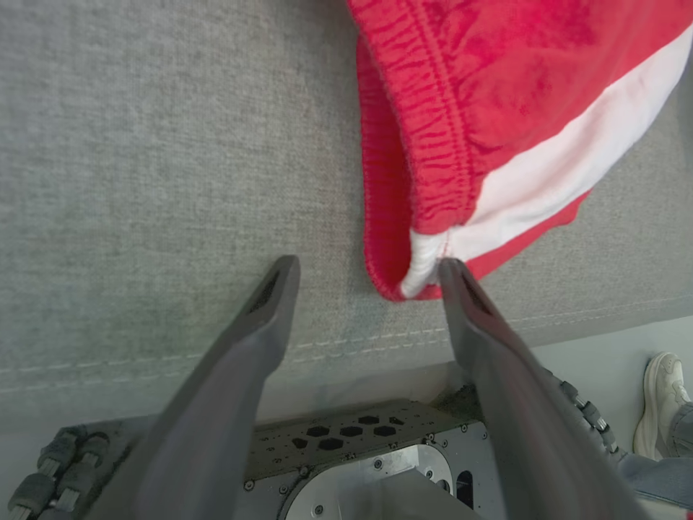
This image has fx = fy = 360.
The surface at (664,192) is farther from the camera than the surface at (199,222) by 104 millimetres.
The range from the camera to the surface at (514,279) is 150 millimetres.
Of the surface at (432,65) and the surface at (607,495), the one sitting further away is the surface at (432,65).
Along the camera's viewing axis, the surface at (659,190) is 194 millimetres out.
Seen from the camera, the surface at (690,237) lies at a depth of 219 millimetres.
